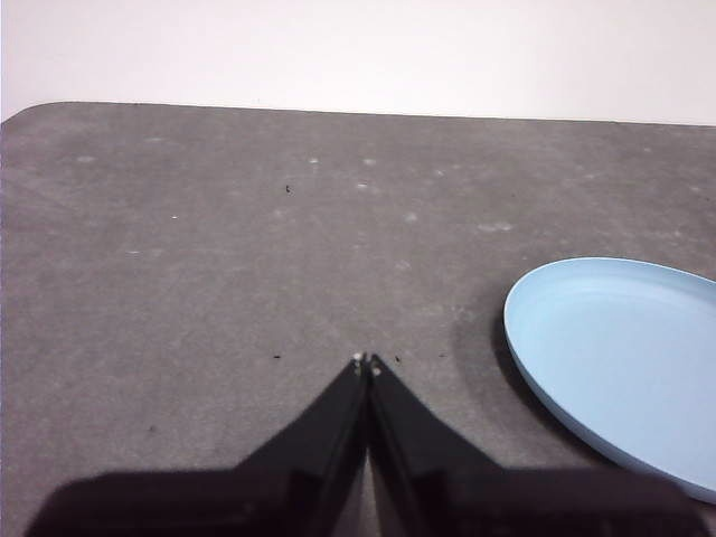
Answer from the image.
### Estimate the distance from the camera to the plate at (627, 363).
317 mm

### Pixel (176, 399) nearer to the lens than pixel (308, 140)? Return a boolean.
true

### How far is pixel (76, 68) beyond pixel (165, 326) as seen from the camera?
369 mm

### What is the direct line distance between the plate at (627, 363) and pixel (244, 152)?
453 mm

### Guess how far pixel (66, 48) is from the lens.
678 mm

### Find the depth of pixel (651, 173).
623 mm

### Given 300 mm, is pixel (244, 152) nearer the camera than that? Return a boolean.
false

